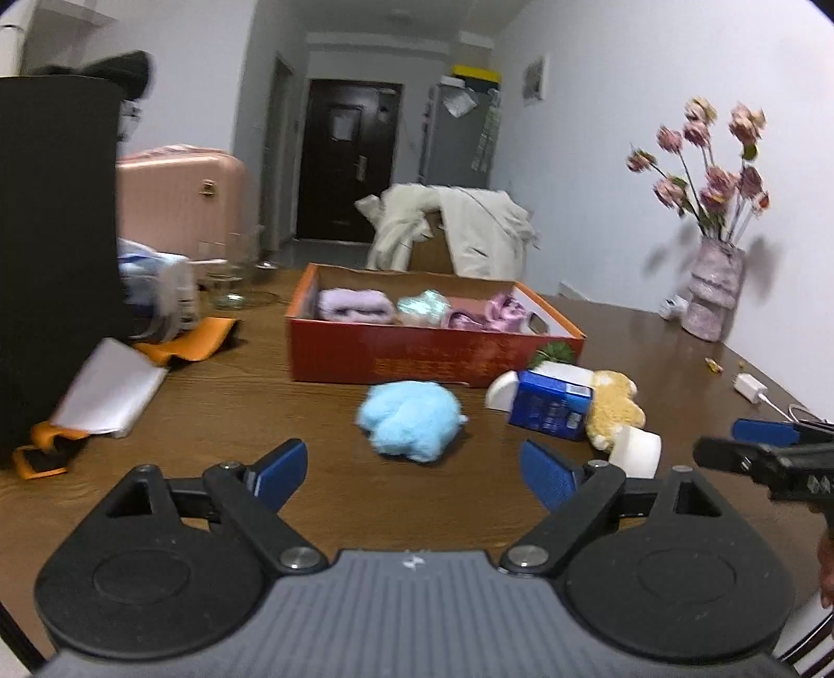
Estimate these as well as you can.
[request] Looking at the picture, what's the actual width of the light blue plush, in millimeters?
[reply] 90 millimeters, roughly.
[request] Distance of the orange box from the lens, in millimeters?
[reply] Maybe 403 millimeters.
